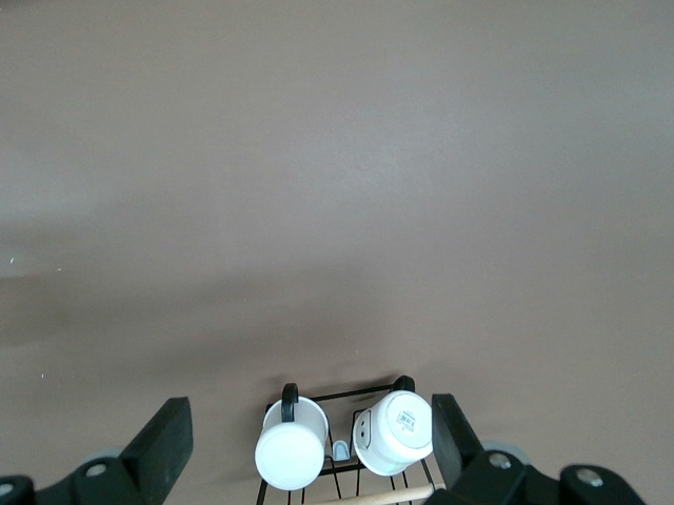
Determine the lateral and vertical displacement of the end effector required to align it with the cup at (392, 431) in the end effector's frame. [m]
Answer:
To center the cup at (392, 431) on the tool axis, the gripper moves 0.080 m right and 0.204 m down.
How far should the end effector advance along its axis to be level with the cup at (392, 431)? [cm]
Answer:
Along where the gripper points, the separation between its tips and the cup at (392, 431) is 32.7 cm.
